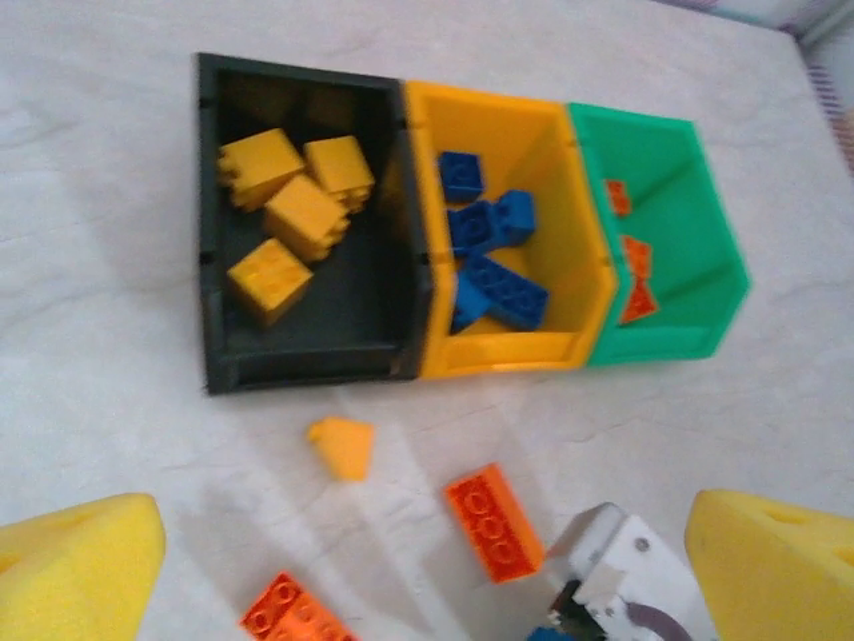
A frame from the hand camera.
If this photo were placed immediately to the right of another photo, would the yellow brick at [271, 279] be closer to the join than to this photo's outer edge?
Yes.
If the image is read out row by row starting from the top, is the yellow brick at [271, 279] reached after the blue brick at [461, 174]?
Yes.
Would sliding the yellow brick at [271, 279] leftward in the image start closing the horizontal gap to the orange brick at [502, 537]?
No.
